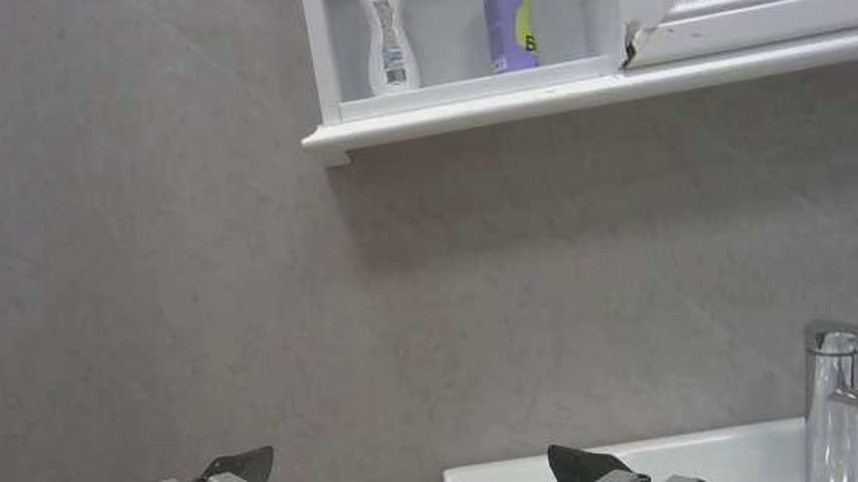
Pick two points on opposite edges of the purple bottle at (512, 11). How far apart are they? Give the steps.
Real size ≈ 4.1 cm
Opposite edges: (485, 15), (530, 9)
Apparent size = √((530 − 485)² + (15 − 9)²) = 45 px
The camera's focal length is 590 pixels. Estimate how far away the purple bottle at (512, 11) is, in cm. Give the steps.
Distance = focal length × real size / apparent size = 590 × 4.1 / 45 = 53.8 cm
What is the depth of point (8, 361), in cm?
68.9
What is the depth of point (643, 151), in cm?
62.7
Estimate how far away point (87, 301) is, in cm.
67.4
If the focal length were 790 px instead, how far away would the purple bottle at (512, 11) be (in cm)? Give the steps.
Distance = focal length × real size / apparent size = 790 × 4.1 / 45 = 72.0 cm
